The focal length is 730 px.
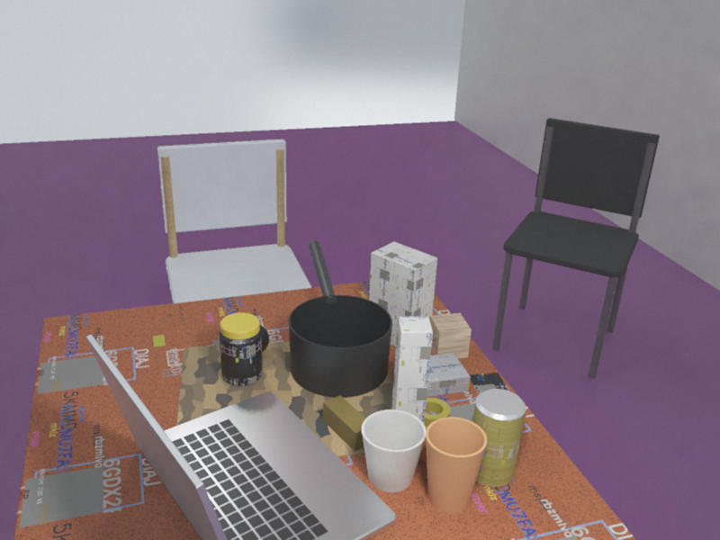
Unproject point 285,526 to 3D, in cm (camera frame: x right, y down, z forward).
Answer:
(-9.2, 31.8, 90.7)

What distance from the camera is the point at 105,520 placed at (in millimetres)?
922

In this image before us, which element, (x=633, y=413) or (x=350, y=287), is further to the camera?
(x=633, y=413)

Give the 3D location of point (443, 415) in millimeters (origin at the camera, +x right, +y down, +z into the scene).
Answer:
(126, 220, 1105)

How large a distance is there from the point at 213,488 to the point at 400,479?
0.247 meters

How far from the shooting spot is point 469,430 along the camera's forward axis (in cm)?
95.8

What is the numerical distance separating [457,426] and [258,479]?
27.5cm

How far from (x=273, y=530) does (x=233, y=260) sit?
1.693 m

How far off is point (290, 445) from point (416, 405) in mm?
189

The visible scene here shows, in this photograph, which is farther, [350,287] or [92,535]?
[350,287]

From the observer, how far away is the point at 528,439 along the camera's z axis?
109.1cm

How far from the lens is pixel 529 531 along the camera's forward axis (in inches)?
36.65

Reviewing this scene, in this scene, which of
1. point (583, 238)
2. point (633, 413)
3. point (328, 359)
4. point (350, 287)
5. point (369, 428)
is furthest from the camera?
point (583, 238)

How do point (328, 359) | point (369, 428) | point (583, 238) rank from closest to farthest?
point (369, 428)
point (328, 359)
point (583, 238)

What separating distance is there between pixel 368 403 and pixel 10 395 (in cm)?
187.7

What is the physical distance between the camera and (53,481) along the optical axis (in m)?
0.980

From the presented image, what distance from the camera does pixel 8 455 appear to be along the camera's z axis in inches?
89.72

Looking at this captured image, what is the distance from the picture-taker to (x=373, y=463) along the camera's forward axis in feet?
3.170

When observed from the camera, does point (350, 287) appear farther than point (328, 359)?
Yes

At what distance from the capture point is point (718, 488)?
7.429 feet

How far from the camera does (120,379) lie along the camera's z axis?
2.782 feet

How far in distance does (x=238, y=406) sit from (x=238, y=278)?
1319mm

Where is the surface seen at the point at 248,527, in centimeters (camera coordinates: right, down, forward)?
(-13.7, 31.8, 90.1)
